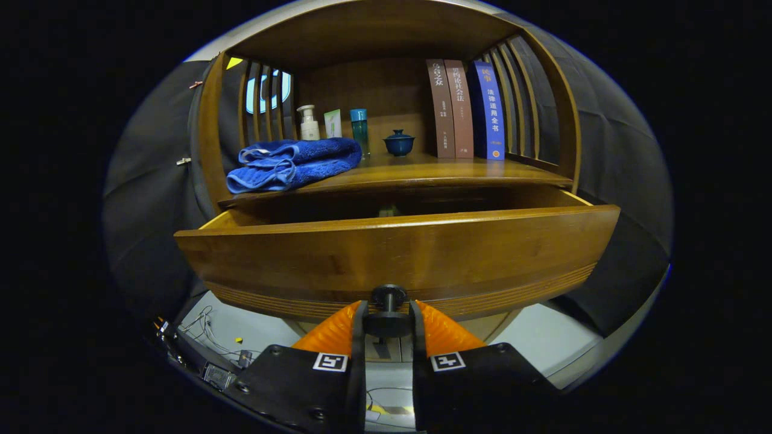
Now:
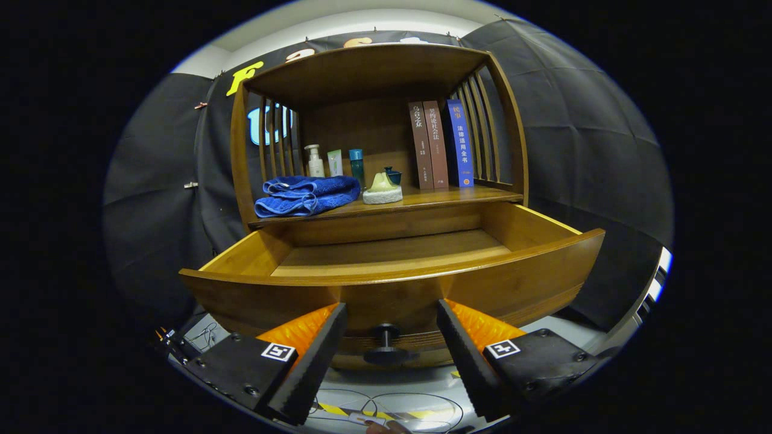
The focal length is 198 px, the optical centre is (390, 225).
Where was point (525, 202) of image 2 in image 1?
[573, 189]
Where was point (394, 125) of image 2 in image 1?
[407, 85]
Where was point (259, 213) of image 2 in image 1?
[232, 188]
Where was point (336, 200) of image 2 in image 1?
[326, 168]
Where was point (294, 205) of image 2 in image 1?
[268, 176]
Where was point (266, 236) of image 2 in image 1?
[242, 217]
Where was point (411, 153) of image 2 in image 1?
[427, 116]
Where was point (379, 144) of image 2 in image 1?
[388, 106]
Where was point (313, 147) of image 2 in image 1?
[307, 108]
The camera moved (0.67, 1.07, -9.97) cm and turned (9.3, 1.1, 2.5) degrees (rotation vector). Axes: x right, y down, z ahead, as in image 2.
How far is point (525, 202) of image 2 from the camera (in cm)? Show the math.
Match in image 1: (573, 189)
Lens distortion: too large to triangulate
Depth ≈ 29.8 cm
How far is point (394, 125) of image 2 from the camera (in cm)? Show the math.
Match in image 1: (407, 85)
Lens distortion: too large to triangulate
Depth ≈ 56.5 cm
